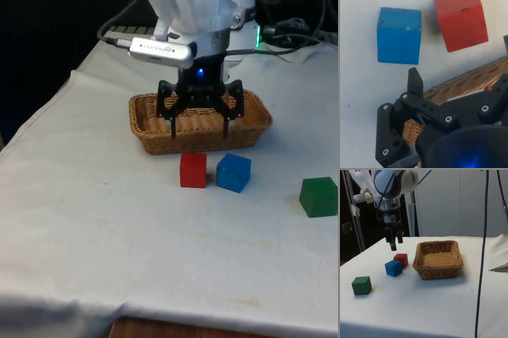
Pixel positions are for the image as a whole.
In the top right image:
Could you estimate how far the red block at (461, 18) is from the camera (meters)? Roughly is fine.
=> ~0.28 m
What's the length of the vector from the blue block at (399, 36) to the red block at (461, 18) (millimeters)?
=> ~71 mm
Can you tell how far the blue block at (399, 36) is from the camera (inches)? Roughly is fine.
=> ~11 in
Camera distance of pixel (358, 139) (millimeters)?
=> ~495 mm
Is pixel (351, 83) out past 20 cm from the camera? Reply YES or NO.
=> YES
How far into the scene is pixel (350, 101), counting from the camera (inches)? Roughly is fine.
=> ~17 in
